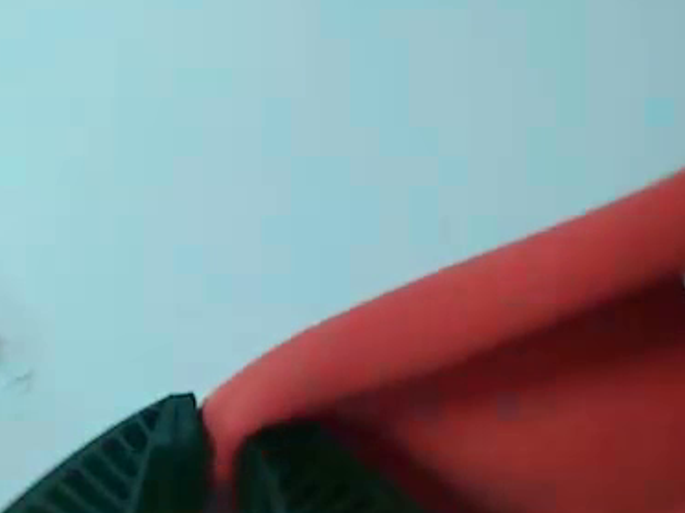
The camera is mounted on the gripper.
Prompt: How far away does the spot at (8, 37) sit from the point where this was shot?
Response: 19.7 inches

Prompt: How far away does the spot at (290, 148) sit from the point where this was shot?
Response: 21.4 inches

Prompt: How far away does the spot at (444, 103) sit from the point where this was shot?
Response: 21.5 inches

